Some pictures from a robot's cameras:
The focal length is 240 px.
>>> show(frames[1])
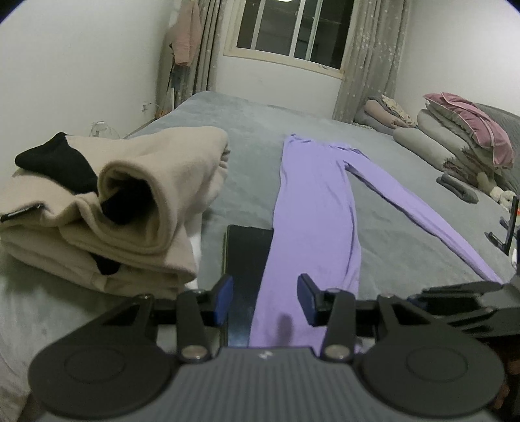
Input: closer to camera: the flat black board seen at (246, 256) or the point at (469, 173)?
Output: the flat black board seen at (246, 256)
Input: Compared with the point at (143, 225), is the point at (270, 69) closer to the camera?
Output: no
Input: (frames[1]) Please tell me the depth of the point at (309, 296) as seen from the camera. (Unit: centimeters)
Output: 12.0cm
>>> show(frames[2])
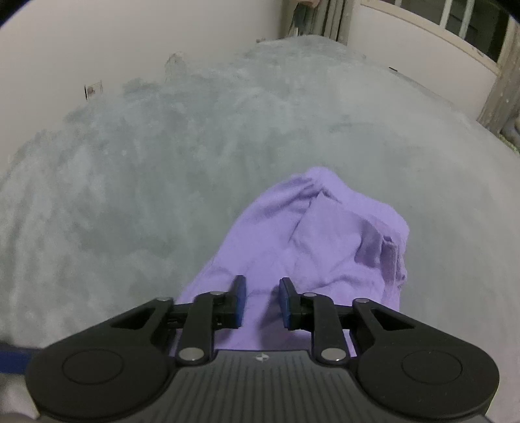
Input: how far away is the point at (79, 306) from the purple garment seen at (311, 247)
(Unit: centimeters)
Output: 18.8cm
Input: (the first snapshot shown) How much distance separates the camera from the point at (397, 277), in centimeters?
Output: 26.1cm
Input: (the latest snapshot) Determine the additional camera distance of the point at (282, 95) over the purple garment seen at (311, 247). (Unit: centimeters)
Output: 20.9cm
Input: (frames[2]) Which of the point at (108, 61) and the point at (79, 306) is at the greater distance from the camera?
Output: the point at (108, 61)
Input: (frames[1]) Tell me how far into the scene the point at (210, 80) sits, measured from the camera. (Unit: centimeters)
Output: 222.2cm
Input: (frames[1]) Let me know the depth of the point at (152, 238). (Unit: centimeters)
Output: 12.5cm
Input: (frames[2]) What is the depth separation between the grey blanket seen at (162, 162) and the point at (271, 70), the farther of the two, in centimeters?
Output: 24.6cm
